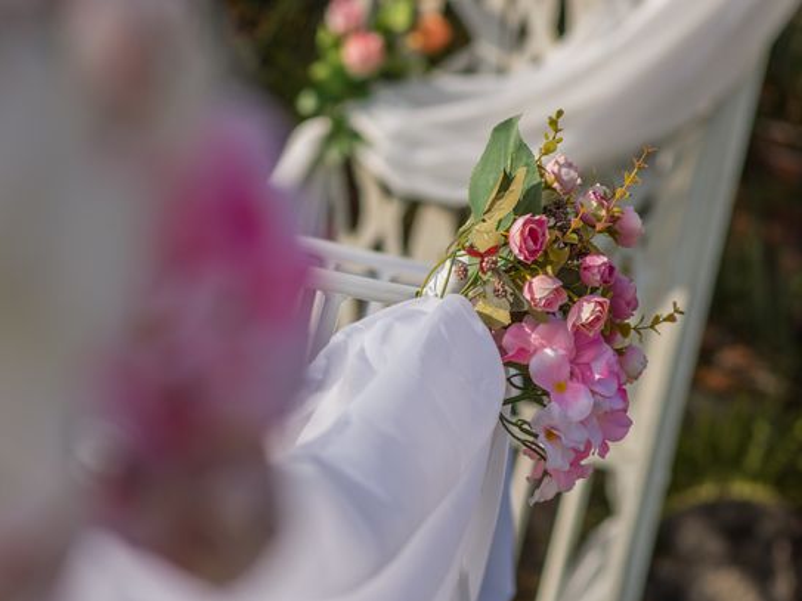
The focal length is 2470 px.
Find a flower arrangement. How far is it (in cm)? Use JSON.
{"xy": [553, 297], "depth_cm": 181.9}
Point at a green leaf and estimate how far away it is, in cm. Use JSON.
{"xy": [501, 166], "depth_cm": 192.3}
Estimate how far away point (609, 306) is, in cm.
183.7
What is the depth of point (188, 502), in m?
0.981
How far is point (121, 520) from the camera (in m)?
0.984
